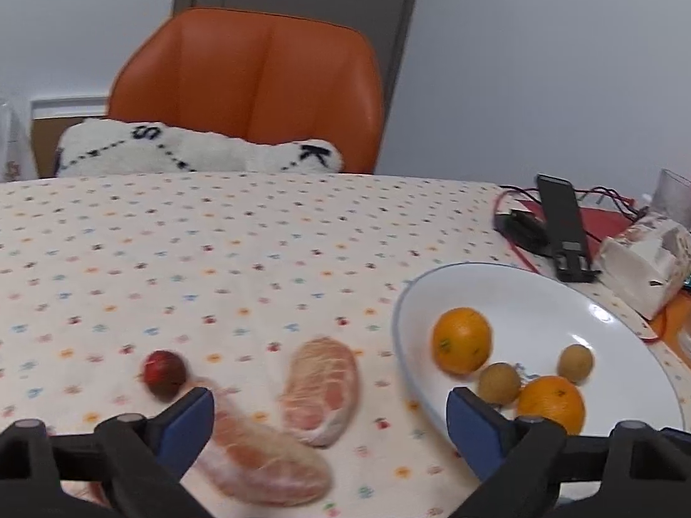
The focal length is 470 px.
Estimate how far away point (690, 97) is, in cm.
69.7
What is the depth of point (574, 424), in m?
0.227
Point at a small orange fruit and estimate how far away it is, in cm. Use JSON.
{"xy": [460, 336], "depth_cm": 26.8}
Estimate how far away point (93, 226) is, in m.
0.358
